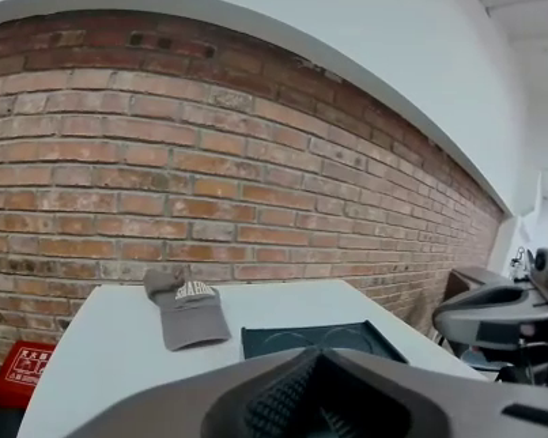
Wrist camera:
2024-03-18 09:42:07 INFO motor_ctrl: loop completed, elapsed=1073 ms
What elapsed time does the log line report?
The log line reports an elapsed time of 1073 ms.
If you stretched a string from the brick wall at <154, 199> straight to the point at <332, 331>, how long would it be? Measure in mm. No need to be exact. Tell me briefly.
About 506 millimetres apart.
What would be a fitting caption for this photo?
A gripper's view of a cap and a dark tray on a white table by a brick wall.
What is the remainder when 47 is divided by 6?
The remainder is 5.
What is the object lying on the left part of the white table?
It is a grey baseball cap with lettering on it.
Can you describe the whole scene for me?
A white table stands in front of a brick wall, with a grey cap and a dark, shallow tray-like item on it. A red item with white writing is at the left edge, and grey and black robotic equipment is on the right. Part of a gripper fills the bottom of the view.
Can you tell me whether the point at <254, 193> or the brick wall at <154, 199> is closer to the camera? Tell me briefly.
It's the brick wall at <154, 199>.
